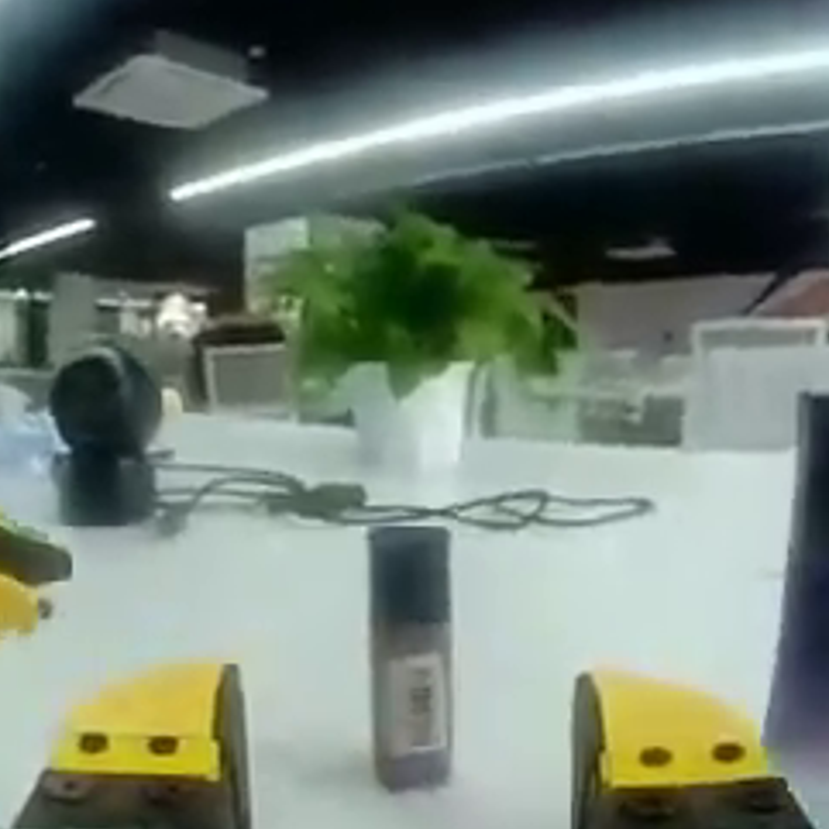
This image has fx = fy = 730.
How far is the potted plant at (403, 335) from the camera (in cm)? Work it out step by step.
True size: about 25.9 cm
Edges: (337, 384), (509, 258)
Size in the image = sqrt((509 - 337)^2 + (384 - 258)^2) = 213 px
Distance = focal length * true size / size in the image = 730 * 25.9 / 213 = 88.8 cm
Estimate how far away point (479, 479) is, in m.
0.77
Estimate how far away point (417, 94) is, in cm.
412.8
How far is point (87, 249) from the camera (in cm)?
505.7
